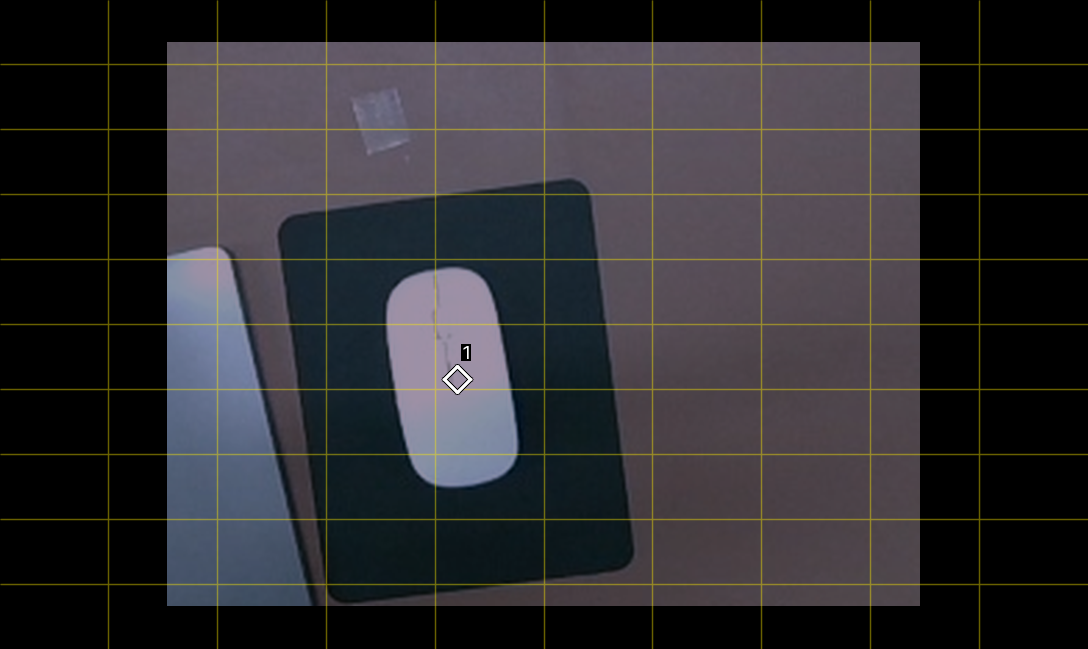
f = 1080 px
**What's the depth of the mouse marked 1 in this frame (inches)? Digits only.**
21.4

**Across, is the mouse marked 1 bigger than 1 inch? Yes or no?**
yes

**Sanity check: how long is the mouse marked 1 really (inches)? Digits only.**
4.4

